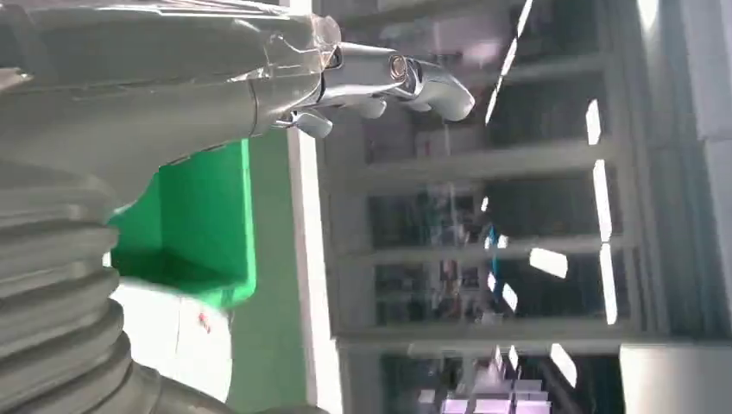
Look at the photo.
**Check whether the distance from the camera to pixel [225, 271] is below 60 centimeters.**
Yes

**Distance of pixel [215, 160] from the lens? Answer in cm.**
45.0

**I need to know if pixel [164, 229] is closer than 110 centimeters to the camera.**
Yes

